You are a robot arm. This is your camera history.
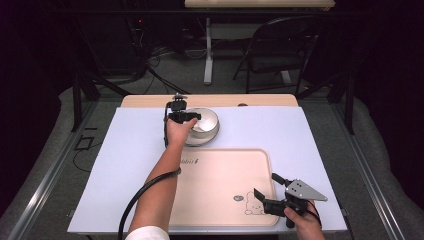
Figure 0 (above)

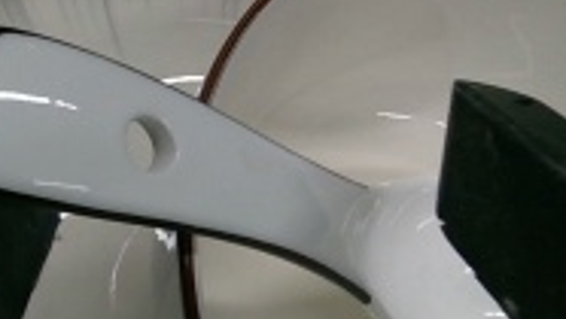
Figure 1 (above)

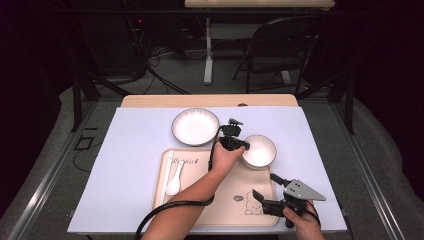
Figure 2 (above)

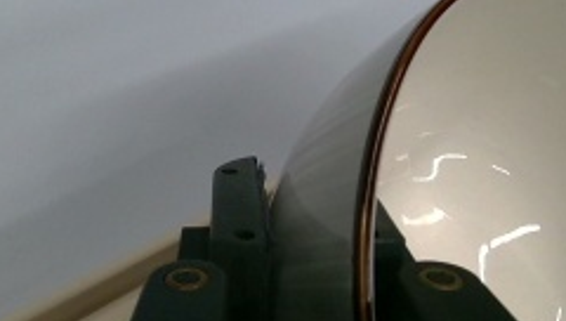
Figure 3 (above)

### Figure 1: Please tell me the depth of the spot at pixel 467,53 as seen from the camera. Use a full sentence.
The photo places the spot at pixel 467,53 at a depth of 0.13m.

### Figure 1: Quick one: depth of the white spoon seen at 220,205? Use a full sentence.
The white spoon seen at 220,205 has a depth from the camera of 0.07m.

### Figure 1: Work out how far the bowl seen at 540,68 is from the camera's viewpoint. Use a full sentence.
Looking through the camera, the bowl seen at 540,68 is about 0.13m away.

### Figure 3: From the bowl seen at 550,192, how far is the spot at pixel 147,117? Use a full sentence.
From the bowl seen at 550,192 to the spot at pixel 147,117 it is 0.12m.

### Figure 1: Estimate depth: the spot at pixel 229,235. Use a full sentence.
The spot at pixel 229,235 lies at roughly 0.08m from the camera.

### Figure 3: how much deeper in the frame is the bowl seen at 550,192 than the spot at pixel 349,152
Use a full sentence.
The distance from the camera to the bowl seen at 550,192 exceeds that to the spot at pixel 349,152 by 0.08m.

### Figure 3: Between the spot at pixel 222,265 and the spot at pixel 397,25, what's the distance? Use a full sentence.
The straight-line distance between the spot at pixel 222,265 and the spot at pixel 397,25 is 0.15m.

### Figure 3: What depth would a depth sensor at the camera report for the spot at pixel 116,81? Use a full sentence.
The estimated depth of the spot at pixel 116,81 from the camera is 0.14m.

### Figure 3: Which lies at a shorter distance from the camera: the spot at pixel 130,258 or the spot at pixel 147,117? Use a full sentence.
When the spot at pixel 130,258 and the spot at pixel 147,117 are compared by distance to the camera, the closer is the spot at pixel 130,258.

